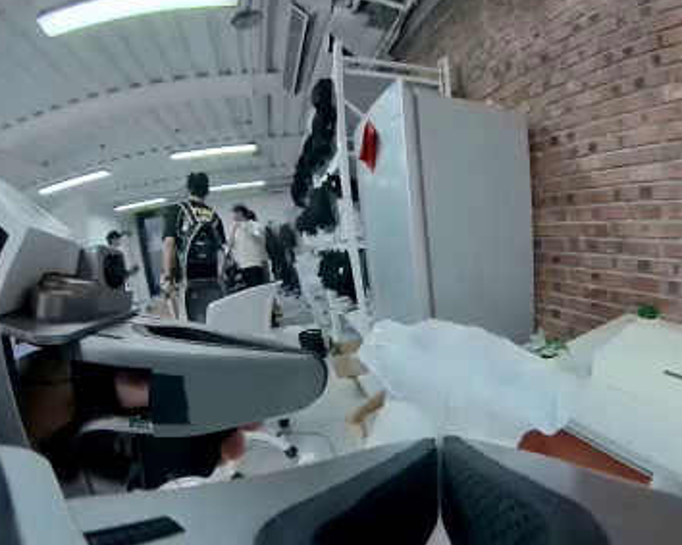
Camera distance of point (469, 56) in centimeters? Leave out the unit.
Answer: 129.6
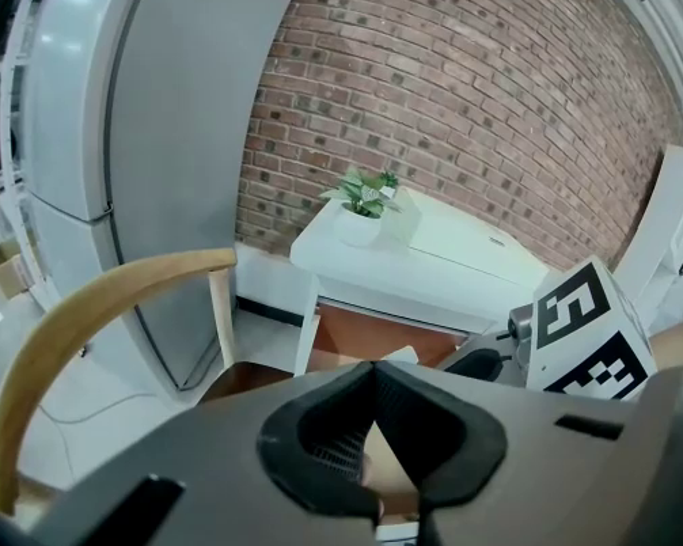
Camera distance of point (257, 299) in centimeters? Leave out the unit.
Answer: 102.6
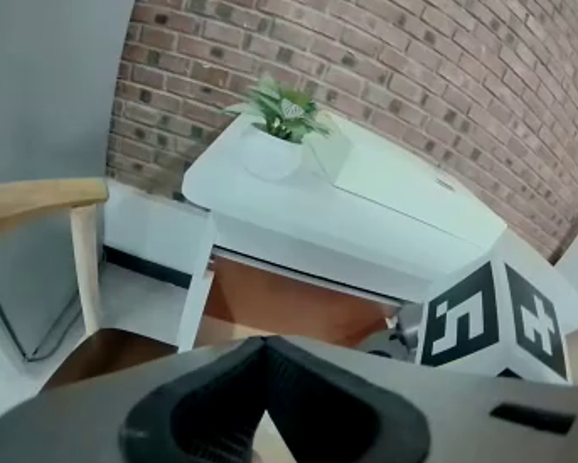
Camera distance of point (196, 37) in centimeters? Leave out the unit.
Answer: 57.0
